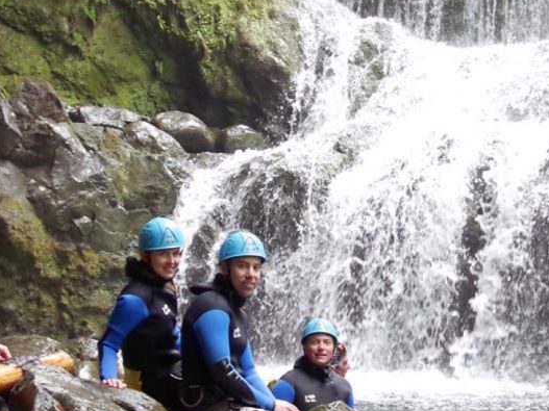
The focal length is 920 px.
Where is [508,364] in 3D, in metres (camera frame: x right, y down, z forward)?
(3.14, 2.14, 12.13)

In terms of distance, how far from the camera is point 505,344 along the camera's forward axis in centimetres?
1232

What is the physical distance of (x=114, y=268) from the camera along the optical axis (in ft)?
42.7

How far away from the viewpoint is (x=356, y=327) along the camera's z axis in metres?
13.2

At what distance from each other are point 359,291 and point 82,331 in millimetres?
3974

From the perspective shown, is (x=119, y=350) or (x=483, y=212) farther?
(x=483, y=212)

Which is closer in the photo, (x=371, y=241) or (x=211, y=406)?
(x=211, y=406)

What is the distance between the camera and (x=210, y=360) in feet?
16.4

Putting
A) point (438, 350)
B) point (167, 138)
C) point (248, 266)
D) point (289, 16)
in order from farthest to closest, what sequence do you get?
point (289, 16)
point (167, 138)
point (438, 350)
point (248, 266)

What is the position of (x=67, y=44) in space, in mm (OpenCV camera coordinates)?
(-3454, -2693, 15663)

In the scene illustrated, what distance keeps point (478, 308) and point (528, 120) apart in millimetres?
4452

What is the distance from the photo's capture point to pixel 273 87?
1718cm

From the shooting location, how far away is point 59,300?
12.6m

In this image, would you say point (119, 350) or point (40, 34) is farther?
point (40, 34)

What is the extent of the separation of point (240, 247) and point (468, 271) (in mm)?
8433

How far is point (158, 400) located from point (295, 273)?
339 inches

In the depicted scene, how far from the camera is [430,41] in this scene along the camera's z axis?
63.6 ft

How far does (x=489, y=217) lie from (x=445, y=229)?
0.66 m

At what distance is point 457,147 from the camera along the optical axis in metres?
14.7

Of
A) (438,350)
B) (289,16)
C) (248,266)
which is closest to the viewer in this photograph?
(248,266)

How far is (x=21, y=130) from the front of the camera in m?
13.0

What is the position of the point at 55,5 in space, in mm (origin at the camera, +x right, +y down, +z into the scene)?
(-3621, -3314, 15590)

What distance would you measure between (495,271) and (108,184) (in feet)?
18.6
